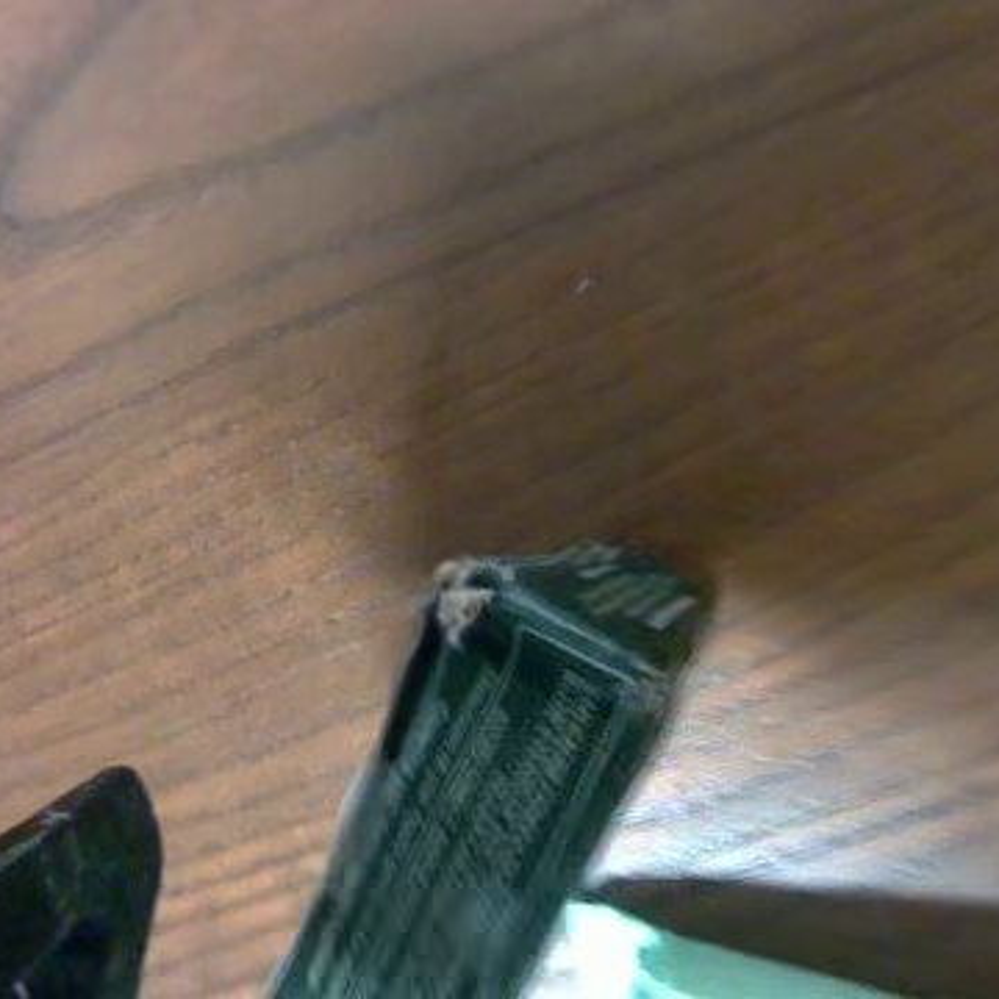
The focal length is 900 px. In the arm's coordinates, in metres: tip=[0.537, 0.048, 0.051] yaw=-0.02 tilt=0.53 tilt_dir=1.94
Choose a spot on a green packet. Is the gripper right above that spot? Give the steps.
Green packet: pixel (556, 639)
Spot straight below the gripper: (556, 826)
Error right in the picture ≈ 0.000 m
Error up in the picture ≈ 0.020 m
Picture right, in the arm's axes = (cos(yaw), sin(yaw)) = (cos(-0.02), sin(-0.02)) = (1.000, -0.020)
Picture up, in the arm's axes = (-sin(yaw), cos(yaw)) = (0.020, 1.000)
Move = error right × picture right + error up × picture up = 0.000 × (1.000, -0.020) + 0.020 × (0.020, 1.000) = (0.000, 0.020) m
Target = tip + move = (0.537, 0.048) + (0.000, 0.020) = (0.537, 0.068) m
Distance to move = √(0.000² + 0.020²) = 0.02000 m
Lined up (within 0.02 m)? 0.02000 ≥ 0.02, so no
